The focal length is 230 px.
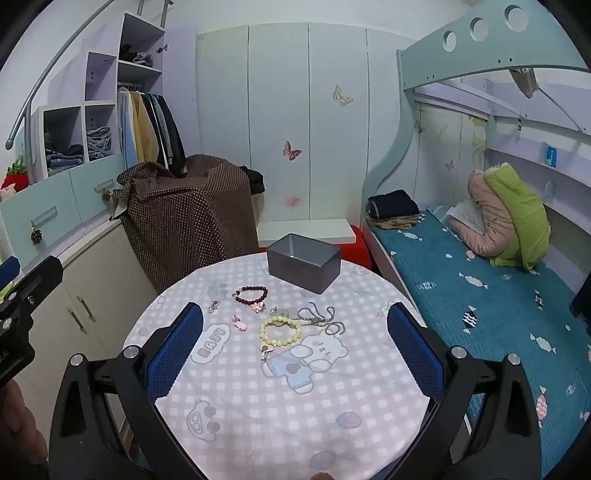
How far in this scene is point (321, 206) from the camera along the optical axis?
5.286 feet

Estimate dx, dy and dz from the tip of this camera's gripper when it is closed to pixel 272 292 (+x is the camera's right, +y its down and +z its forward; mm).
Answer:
(-50, 74, 342)

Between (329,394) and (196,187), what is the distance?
0.804 m

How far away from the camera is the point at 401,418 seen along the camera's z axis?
0.678 feet

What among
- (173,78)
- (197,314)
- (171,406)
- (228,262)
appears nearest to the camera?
(197,314)

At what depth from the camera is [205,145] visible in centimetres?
139.1

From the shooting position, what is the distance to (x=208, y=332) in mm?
371

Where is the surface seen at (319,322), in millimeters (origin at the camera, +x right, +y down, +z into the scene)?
(44, 147, 391)

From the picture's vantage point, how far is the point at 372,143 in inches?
54.78

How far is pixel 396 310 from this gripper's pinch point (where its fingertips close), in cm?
5.8

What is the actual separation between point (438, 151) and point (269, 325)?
5.579 feet

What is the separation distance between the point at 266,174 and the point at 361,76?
954 mm

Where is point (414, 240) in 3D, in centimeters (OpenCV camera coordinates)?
(69.9, 0.3, 120.2)

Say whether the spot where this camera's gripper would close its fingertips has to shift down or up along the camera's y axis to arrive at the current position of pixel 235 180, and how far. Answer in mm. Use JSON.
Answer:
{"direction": "up", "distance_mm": 333}

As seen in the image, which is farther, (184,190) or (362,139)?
(362,139)

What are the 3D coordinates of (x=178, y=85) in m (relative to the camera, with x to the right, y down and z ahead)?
(-0.778, -1.040, 1.117)

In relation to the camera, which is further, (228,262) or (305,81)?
(305,81)

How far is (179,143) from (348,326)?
142.6cm

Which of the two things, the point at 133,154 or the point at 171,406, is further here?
the point at 133,154

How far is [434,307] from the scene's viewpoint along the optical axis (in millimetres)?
731

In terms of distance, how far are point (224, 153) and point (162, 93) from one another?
0.657m

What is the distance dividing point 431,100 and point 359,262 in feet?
4.220

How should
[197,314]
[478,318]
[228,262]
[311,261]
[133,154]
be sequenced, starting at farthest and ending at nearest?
[133,154] > [478,318] > [228,262] > [311,261] > [197,314]

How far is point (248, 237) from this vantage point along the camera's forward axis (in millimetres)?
1186

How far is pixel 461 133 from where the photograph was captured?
127.7cm

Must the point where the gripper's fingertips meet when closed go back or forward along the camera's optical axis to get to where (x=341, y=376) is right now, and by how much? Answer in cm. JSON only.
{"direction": "forward", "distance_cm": 15.7}

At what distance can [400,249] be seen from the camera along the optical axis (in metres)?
1.136
